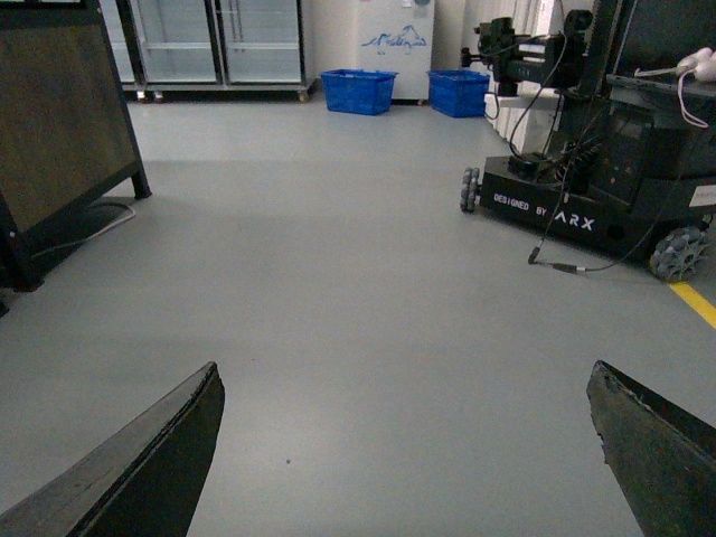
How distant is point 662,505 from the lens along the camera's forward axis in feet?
0.253

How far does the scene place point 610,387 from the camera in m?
0.089

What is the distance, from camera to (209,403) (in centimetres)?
9.1

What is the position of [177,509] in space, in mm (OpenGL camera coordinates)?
(-32, -42, -79)

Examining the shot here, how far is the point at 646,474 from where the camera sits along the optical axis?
8.1 cm

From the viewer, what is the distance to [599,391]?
93 mm

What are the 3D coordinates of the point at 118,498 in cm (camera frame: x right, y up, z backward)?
(-3.5, -3.3, -6.5)

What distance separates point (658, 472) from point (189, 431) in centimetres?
8.6

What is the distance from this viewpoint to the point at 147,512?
0.225 feet

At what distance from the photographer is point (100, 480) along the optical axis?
0.213 ft

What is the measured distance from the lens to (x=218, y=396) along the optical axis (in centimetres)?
9.7

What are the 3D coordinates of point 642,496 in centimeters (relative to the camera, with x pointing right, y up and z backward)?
(5.2, -4.1, -8.1)

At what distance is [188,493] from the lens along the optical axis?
0.084 m
